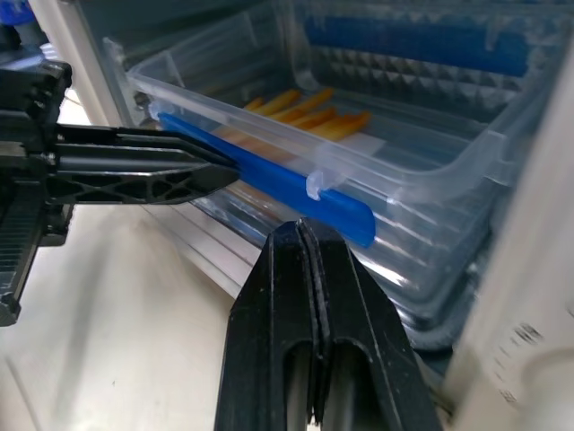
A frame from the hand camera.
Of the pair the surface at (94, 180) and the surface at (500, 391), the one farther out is the surface at (94, 180).
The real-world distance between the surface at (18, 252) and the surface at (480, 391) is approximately 15.8 cm.
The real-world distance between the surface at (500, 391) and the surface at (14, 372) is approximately 23.5 cm.
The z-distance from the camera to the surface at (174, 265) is 24.7 cm.
